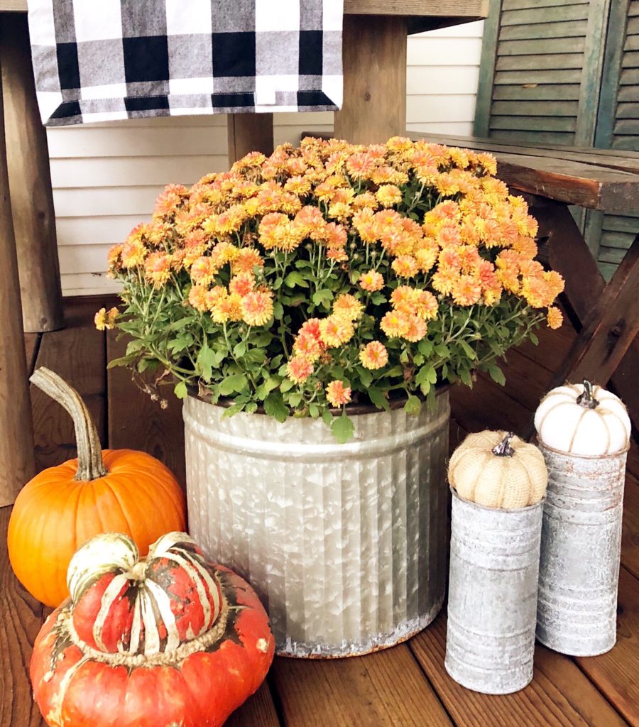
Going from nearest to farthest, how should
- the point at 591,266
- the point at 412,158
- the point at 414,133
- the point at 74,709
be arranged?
the point at 74,709
the point at 412,158
the point at 591,266
the point at 414,133

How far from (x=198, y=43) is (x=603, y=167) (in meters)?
0.73

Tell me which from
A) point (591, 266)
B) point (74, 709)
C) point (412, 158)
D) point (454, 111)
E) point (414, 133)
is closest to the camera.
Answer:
point (74, 709)

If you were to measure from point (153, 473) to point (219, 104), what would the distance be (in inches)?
22.6

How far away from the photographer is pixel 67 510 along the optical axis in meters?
1.12

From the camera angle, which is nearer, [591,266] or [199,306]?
[199,306]

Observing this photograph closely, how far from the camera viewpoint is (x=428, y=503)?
1.05m

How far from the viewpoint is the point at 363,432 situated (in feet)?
3.12

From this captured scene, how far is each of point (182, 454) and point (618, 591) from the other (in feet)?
2.89

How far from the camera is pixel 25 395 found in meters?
1.39

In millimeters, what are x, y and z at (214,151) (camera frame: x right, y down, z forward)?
(-384, -778, 2852)

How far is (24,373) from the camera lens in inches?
54.5

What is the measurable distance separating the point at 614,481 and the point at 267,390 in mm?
451

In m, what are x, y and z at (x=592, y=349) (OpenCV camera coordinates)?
(0.47, -0.02, 1.34)

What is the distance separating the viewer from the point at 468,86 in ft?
10.0

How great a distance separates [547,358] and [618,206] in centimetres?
118

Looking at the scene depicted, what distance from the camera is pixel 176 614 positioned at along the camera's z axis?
84 cm

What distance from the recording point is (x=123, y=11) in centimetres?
112

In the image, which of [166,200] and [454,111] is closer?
[166,200]

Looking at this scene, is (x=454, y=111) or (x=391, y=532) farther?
(x=454, y=111)

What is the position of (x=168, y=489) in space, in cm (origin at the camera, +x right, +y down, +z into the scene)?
(-24, 20, 121)

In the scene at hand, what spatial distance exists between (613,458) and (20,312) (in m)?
1.00

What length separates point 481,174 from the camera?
1.18 meters
